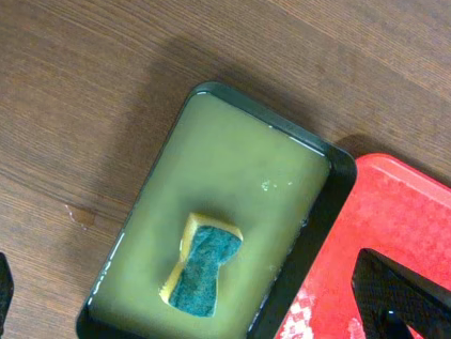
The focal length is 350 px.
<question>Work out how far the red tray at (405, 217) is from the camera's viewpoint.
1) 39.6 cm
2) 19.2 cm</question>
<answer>1)</answer>
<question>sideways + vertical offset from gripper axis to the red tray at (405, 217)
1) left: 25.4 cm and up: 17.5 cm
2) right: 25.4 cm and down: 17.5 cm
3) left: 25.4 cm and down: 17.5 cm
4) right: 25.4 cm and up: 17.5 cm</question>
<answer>2)</answer>
